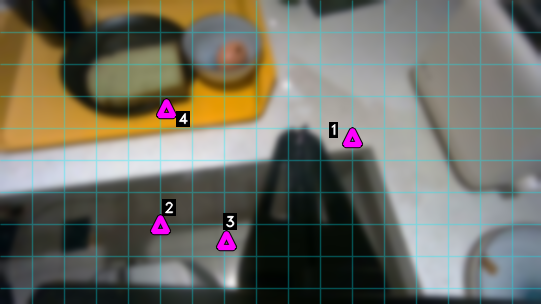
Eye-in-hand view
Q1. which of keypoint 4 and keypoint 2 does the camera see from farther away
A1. Keypoint 2

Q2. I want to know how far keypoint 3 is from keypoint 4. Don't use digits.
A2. Eight hundred fifty-one millimetres

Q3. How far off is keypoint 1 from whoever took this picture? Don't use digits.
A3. Four hundred nineteen millimetres

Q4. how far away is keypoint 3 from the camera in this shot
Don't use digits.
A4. One thousand one hundred forty-five millimetres

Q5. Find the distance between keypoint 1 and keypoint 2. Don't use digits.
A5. Nine hundred ninety-five millimetres

